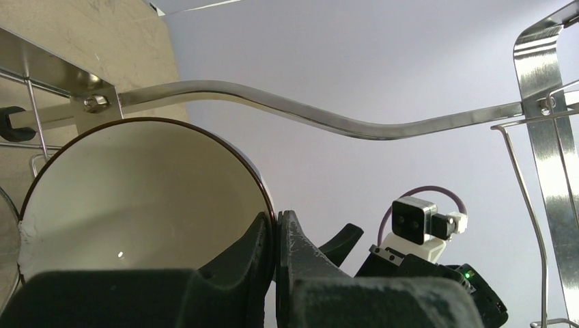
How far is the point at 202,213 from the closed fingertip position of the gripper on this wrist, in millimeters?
40

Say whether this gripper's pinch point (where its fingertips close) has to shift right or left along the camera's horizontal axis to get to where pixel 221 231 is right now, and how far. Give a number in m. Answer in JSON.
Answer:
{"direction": "left", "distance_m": 0.030}

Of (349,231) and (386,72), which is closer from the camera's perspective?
(349,231)

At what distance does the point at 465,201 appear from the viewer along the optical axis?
2.244 feet

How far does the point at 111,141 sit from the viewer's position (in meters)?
0.137

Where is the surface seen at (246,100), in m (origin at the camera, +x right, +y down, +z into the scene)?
(-0.031, -0.044, 0.193)

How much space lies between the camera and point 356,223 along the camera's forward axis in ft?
2.211

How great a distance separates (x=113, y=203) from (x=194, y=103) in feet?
1.699

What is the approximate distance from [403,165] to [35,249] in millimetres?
652

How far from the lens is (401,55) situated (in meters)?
0.643

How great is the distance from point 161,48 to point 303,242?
540 millimetres

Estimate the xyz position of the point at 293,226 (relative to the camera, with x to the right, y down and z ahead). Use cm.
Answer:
(0.0, 2.4, 12.0)

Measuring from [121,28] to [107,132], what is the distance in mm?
333

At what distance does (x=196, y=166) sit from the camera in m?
0.144

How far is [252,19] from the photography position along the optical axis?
622mm

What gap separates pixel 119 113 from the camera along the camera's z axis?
0.186m

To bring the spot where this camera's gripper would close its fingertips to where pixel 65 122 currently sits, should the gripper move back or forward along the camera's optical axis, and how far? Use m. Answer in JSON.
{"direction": "forward", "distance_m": 0.045}

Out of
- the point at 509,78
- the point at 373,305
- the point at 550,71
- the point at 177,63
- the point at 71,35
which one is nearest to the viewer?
the point at 373,305

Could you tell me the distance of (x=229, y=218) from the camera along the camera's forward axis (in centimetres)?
14.9

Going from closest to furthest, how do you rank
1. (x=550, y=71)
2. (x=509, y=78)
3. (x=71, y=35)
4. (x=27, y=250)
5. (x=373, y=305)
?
(x=373, y=305) < (x=27, y=250) < (x=550, y=71) < (x=71, y=35) < (x=509, y=78)

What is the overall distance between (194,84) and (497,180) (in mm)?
739

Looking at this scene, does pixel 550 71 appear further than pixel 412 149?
No

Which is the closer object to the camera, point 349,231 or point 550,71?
point 550,71

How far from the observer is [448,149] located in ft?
2.198

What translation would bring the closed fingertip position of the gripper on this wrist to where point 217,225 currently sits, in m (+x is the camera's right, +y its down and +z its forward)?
(-0.032, 0.005, 0.003)

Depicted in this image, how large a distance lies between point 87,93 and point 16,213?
0.090 metres

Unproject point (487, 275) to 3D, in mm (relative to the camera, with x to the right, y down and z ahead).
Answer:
(467, 261, 701)
